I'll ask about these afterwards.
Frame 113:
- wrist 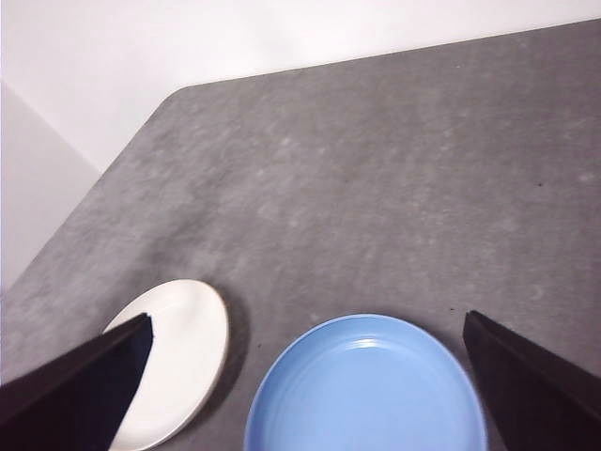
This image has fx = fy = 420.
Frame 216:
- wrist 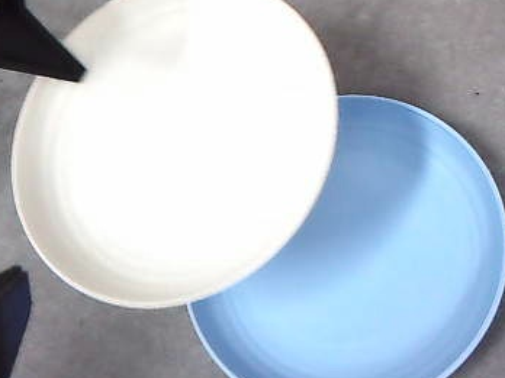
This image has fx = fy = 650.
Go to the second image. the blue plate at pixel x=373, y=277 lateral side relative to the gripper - Right.
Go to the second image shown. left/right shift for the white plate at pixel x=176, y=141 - Left by 58 mm.
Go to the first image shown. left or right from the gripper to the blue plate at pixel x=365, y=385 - Right.
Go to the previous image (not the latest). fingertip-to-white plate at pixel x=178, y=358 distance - 412 mm.
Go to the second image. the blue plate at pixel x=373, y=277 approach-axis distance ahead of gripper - 236 mm.
